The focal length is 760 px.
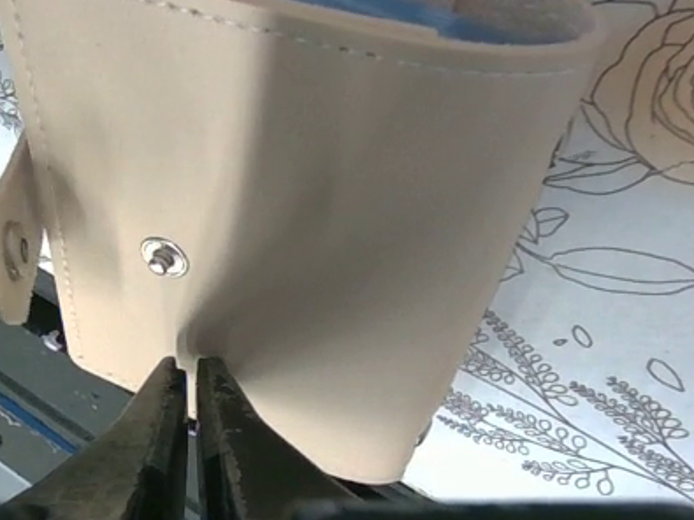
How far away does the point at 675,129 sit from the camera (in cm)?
10.7

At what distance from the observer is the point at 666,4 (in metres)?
0.098

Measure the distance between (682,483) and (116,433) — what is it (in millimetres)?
100

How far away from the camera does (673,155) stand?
0.109 meters

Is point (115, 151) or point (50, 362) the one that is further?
point (50, 362)

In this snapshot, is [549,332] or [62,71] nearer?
[62,71]

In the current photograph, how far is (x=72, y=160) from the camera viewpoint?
12.4 centimetres

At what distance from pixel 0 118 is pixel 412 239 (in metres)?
0.110

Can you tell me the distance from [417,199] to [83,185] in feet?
0.189

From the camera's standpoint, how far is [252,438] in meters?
0.101

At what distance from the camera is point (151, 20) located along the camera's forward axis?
100 mm

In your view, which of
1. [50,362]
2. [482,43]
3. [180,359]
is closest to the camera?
[482,43]

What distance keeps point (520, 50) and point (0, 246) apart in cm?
8.3

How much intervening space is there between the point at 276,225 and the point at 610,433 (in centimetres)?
7.2

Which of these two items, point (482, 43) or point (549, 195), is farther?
point (549, 195)

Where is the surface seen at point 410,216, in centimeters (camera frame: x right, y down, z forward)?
(0.8, -0.6, 11.2)

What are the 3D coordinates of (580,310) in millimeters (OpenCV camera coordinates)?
(36, 8, 131)

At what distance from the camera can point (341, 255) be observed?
0.120 m

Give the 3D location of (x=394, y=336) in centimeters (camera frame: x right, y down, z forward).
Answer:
(0.7, 1.3, 13.1)

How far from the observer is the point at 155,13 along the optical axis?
3.88 inches

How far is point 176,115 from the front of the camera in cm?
10.9

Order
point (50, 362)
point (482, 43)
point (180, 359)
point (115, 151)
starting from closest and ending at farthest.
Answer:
point (482, 43) < point (115, 151) < point (180, 359) < point (50, 362)

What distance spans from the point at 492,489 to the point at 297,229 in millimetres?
83
